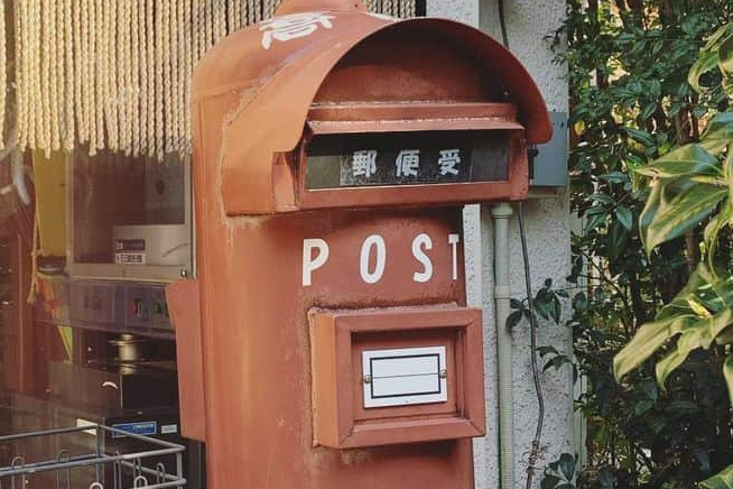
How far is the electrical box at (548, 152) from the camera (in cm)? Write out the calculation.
Opposite edges: (552, 111), (549, 192)
Physical size ~ 33.6 cm
Apparent size = sqrt((552 - 549)**2 + (192 - 111)**2) = 81 px
Focal length ~ 1240 px
Depth = focal length * physical size / apparent size = 1240 * 33.6 / 81 = 514.4 cm
